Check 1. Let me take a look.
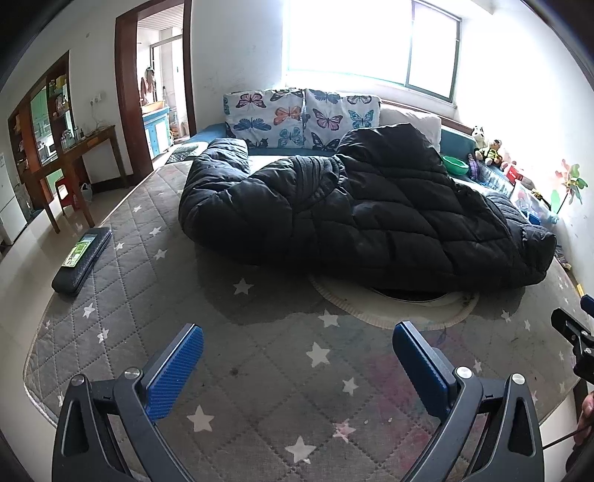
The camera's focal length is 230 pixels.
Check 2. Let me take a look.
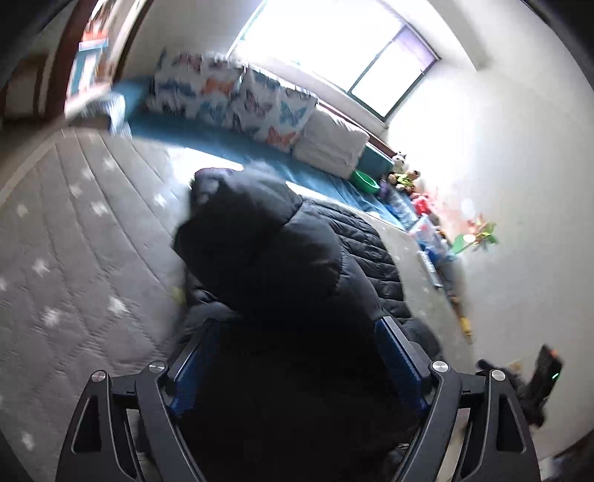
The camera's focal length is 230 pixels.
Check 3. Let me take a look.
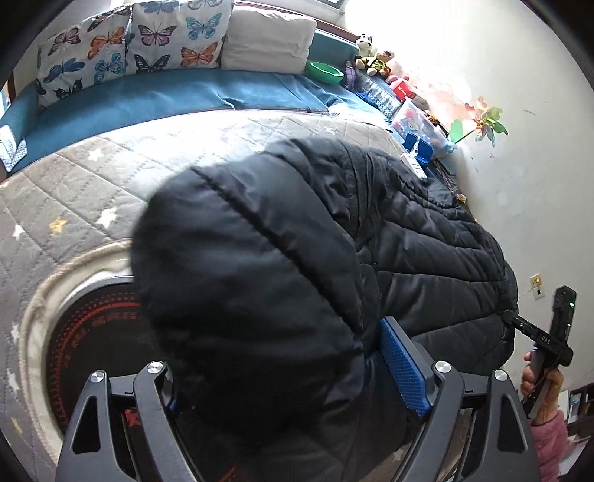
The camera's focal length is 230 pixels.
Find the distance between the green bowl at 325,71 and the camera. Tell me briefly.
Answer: 1.464 metres.
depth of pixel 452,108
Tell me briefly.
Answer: Looks like 1.148 metres.
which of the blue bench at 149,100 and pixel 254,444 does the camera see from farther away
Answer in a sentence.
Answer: The blue bench at 149,100 is more distant.
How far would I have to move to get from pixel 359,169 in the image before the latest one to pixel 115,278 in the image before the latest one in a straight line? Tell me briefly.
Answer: Best guess: 2.671 metres.
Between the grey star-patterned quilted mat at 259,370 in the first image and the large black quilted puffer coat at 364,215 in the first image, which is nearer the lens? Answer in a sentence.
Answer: The grey star-patterned quilted mat is the nearer one.
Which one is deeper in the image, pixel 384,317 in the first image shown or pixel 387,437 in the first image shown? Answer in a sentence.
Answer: It would be pixel 384,317 in the first image shown.
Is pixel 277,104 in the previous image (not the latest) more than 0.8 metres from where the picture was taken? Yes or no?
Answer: Yes
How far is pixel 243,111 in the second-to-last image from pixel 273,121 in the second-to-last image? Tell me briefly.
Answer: roughly 0.293 metres
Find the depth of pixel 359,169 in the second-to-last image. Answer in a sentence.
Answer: It's 2.461 metres away.
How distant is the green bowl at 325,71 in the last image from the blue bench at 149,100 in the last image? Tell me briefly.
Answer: Best guess: 1.534 metres.
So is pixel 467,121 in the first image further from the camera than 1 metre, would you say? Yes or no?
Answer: Yes
